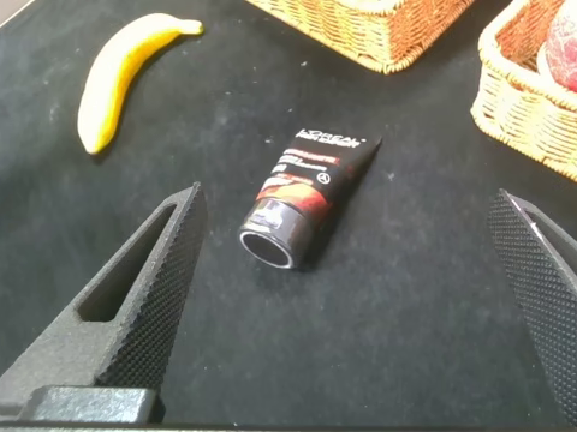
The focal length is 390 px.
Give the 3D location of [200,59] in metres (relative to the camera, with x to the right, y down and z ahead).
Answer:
(-0.095, -0.171, 0.435)

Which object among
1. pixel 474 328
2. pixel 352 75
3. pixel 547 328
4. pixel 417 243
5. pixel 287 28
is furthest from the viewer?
pixel 287 28

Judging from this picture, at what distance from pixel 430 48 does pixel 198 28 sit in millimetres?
260

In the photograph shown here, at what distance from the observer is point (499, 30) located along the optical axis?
0.237 metres

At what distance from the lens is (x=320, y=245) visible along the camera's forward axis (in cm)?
29.2

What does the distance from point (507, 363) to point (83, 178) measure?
1.334 feet

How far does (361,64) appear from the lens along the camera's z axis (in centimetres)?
35.4

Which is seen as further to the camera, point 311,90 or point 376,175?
point 311,90

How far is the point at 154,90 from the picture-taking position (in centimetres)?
43.7

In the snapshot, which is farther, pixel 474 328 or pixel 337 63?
pixel 337 63

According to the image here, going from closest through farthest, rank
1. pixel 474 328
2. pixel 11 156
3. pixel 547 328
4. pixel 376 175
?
pixel 547 328
pixel 474 328
pixel 376 175
pixel 11 156

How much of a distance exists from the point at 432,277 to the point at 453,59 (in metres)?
0.193

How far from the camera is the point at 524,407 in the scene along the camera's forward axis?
0.674 ft

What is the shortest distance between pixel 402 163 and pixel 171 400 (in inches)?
9.53

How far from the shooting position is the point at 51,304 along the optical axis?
35.3 cm

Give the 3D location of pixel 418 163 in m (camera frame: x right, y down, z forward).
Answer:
(0.100, -0.040, 0.292)

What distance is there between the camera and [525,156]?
26.5cm

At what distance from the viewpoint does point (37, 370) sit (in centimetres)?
7.2

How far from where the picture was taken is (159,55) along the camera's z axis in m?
0.461

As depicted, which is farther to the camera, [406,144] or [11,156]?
[11,156]

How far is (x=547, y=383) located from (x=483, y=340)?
0.039 meters

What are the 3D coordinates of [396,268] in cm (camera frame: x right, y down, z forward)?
(7.5, 3.6, 26.5)
